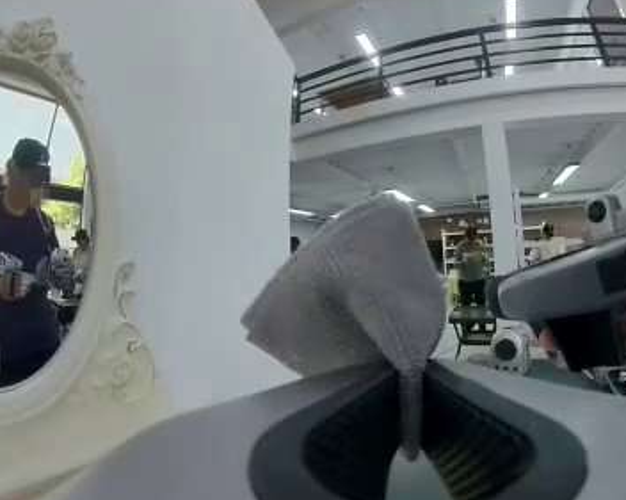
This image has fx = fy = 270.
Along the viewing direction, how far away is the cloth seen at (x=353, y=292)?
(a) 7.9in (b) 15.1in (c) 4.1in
(c) 4.1in
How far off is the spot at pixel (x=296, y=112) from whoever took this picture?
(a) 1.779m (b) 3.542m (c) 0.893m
(b) 3.542m
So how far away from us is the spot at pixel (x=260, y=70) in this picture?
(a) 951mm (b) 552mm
(a) 951mm
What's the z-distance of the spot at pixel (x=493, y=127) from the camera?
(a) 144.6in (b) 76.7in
(b) 76.7in
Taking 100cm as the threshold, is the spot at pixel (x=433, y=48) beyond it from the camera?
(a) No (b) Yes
(b) Yes
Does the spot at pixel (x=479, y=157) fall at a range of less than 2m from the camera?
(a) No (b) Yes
(a) No
